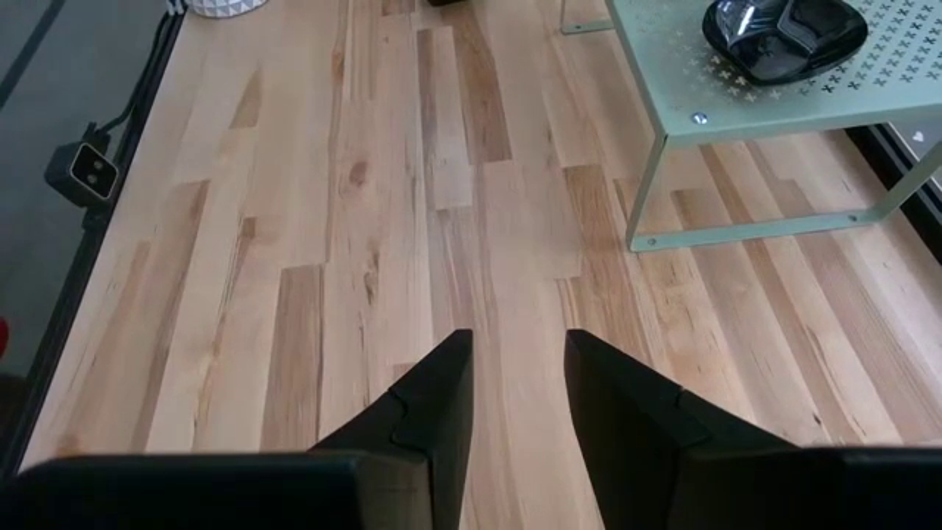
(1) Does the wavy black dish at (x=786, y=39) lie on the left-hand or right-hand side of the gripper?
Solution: Right
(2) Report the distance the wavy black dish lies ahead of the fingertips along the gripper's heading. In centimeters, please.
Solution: 22.3 cm
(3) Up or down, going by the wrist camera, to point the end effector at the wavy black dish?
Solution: Up
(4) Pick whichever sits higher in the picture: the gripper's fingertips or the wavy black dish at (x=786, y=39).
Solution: The wavy black dish at (x=786, y=39)
